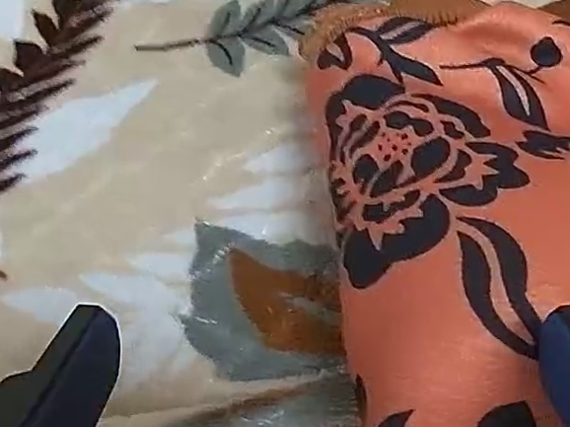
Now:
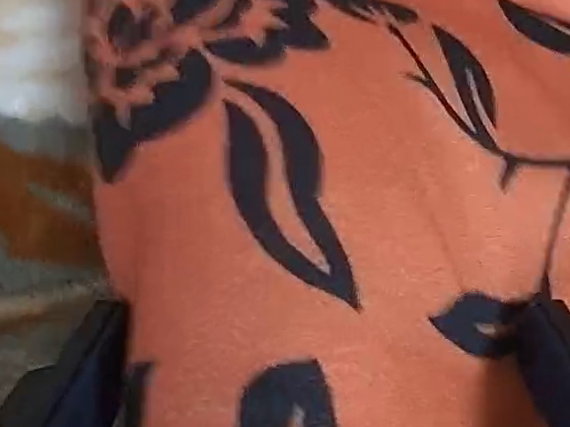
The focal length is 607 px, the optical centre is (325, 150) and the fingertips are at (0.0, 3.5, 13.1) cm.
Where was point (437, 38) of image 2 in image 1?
out of view
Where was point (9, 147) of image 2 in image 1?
[262, 264]
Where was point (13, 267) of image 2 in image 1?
[270, 356]
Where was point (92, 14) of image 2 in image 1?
[337, 161]
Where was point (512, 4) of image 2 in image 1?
out of view
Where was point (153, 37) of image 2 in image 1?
[399, 184]
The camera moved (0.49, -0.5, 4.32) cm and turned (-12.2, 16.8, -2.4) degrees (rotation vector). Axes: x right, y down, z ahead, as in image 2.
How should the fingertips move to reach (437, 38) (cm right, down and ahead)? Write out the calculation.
In image 1: out of view, so can't triangulate
Depth ~ 13.2 cm
Right of the camera = (x - centre x) * depth / focal length = (437 - 325) * 13.2 / 607 = 2.4 cm
Down from the camera = (y - centre y) * depth / focal length = (38 - 150) * 13.2 / 607 = -2.4 cm
Offset = (right, down, depth) - fingertips = (2.4, -2.4, 13.2) - (0.0, 3.5, 13.1) = (2.4, -5.9, 0.1) cm
Between the fingers? no
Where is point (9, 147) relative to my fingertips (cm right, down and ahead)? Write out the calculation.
In image 1: (262, 264)
Lens distortion: too large to triangulate
Depth ~ 14.7 cm
Right of the camera ~ -8.5 cm
Down from the camera ~ -0.1 cm
Offset = (right, down, depth) - fingertips = (-8.5, -0.1, 14.7) - (0.0, 3.5, 13.1) = (-8.5, -3.6, 1.6) cm
Between the fingers? no
